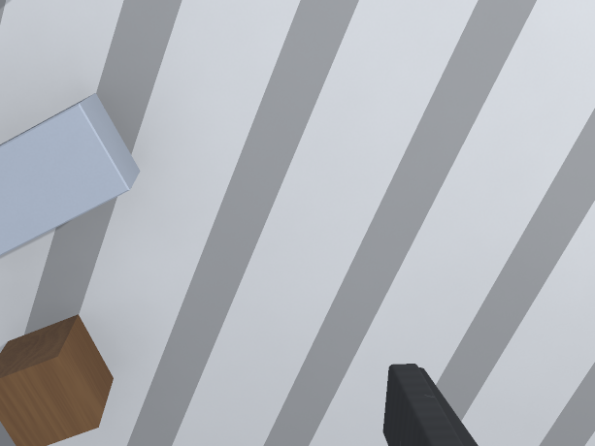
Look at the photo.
To line up with the block near (x=21, y=188), the gripper must shift left.
The gripper-frame move from the fingertips to the spot at pixel (x=359, y=59) is 6.3 centimetres to the right, 7.3 centimetres up and 10.2 centimetres forward.
The left/right displacement of the block near (x=49, y=385) relative to the tool tip is 5.1 centimetres to the left.
Aligning the claw with the spot at pixel (x=58, y=166) in the gripper frame takes 4.2 centimetres to the left and 4.1 centimetres up.
